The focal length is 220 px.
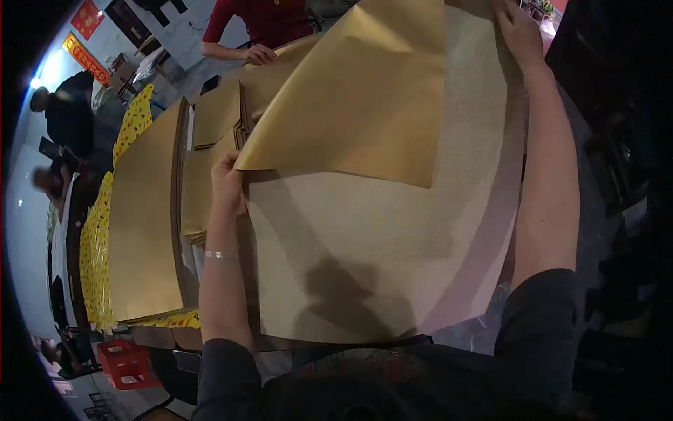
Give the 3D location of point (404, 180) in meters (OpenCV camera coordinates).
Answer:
(0.091, -0.041, 0.276)

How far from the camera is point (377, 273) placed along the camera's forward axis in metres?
0.330

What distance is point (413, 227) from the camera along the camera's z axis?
0.956ft

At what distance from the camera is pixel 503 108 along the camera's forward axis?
21.2 centimetres

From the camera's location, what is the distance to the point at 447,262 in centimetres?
30.1

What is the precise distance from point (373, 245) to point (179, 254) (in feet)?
1.344

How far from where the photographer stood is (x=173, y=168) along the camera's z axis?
441mm

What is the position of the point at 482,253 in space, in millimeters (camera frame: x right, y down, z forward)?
(246, 71, 296)

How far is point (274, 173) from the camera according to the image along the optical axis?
0.349 meters

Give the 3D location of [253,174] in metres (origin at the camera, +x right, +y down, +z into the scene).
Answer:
(-0.145, -0.065, 0.356)

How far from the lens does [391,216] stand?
0.985 feet

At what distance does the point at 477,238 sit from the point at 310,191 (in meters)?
0.282

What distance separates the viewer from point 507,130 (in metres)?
0.225

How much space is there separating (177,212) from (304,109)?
0.399 m

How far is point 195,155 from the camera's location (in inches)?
19.66
